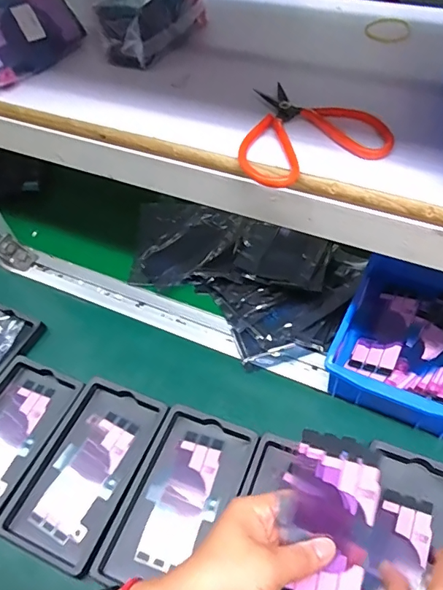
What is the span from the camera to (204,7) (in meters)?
0.473

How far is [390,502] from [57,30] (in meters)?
0.522

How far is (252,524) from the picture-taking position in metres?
0.316

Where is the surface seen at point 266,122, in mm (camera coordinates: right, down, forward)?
(35, -135, 365)

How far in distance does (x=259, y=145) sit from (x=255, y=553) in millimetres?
281

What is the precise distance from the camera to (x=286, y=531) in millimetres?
333

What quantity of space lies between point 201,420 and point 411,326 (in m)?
0.242

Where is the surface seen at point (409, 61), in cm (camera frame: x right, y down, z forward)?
(18.5, -22.9, 45.0)

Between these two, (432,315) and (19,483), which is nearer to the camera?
(19,483)

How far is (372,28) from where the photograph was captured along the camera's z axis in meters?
0.453

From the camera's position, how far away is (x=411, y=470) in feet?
1.372

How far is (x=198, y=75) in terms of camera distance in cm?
43.4

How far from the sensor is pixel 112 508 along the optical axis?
1.368ft

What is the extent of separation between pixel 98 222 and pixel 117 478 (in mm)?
360

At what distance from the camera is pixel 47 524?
42.2 centimetres

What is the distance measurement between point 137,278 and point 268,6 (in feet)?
1.089

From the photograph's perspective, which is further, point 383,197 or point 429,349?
point 429,349

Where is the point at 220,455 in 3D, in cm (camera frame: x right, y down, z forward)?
(-0.1, 15.2, 44.4)

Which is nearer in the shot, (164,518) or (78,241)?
(164,518)

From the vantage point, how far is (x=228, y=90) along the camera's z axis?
42.2cm

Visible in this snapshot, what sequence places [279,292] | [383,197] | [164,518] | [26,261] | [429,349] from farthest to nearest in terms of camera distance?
1. [26,261]
2. [279,292]
3. [429,349]
4. [164,518]
5. [383,197]

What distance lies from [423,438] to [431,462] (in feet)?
0.083

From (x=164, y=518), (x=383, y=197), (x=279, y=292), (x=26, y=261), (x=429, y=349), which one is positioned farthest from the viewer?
(x=26, y=261)
